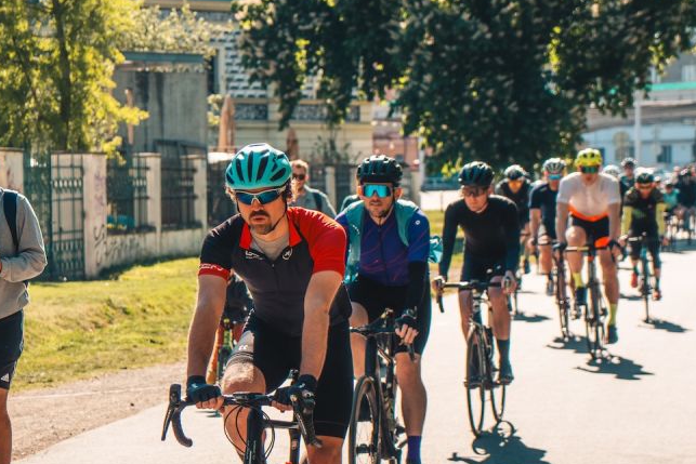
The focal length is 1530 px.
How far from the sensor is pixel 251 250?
5950mm

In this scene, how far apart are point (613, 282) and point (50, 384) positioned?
18.6 ft

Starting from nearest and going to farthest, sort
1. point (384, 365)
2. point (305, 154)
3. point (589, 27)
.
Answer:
point (384, 365) < point (589, 27) < point (305, 154)

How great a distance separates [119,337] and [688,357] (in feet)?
21.2

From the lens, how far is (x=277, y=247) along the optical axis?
5.92m

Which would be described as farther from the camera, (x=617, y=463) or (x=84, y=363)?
(x=84, y=363)

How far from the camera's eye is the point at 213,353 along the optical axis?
6.03 m

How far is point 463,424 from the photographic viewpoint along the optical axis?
1142 cm

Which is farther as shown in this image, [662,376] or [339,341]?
[662,376]

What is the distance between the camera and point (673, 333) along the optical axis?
18.2 meters

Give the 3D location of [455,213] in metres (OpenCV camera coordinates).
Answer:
(0.76, -0.13, 11.03)

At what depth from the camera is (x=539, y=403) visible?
1245 cm

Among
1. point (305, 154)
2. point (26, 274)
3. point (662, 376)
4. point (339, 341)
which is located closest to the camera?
point (339, 341)

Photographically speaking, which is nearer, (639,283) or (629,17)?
(639,283)

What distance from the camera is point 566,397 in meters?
12.8

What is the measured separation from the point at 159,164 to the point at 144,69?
417 inches

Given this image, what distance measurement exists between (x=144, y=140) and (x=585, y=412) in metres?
29.7

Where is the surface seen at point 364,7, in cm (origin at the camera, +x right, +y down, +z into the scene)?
(45, -643, 4409)

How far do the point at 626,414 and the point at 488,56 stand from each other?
28174 mm

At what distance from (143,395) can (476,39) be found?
27.0 metres

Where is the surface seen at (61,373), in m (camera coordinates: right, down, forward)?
(-2.80, 1.39, 14.85)

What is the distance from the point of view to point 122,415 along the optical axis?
38.8 feet

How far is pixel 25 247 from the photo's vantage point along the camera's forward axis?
25.7 ft
